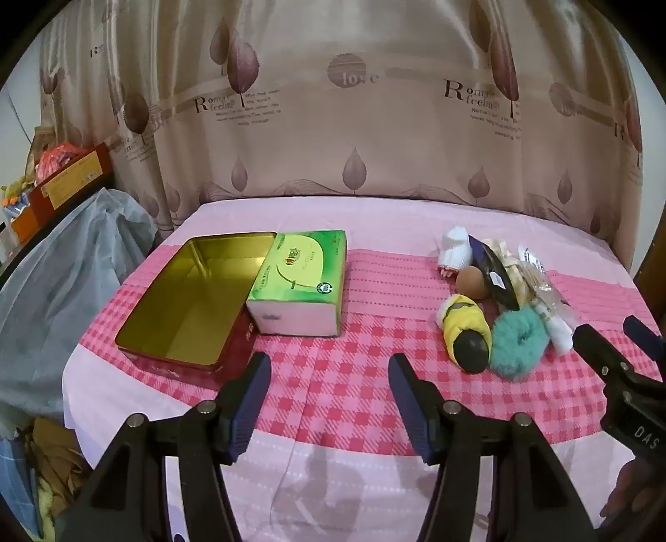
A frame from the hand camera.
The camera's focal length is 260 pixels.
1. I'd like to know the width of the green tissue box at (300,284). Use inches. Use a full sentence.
Edge to edge, the green tissue box at (300,284) spans 3.9 in.
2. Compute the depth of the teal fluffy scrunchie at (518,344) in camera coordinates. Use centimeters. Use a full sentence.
The teal fluffy scrunchie at (518,344) is at a depth of 22.3 cm.
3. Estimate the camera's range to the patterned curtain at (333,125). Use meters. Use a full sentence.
In camera coordinates, the patterned curtain at (333,125) has a depth of 0.477 m.
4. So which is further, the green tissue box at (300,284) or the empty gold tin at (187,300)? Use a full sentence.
Measured from the camera, the farther of the green tissue box at (300,284) and the empty gold tin at (187,300) is the empty gold tin.
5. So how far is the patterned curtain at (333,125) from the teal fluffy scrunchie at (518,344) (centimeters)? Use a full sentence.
The teal fluffy scrunchie at (518,344) lies at a distance from the patterned curtain at (333,125) of about 52.1 cm.
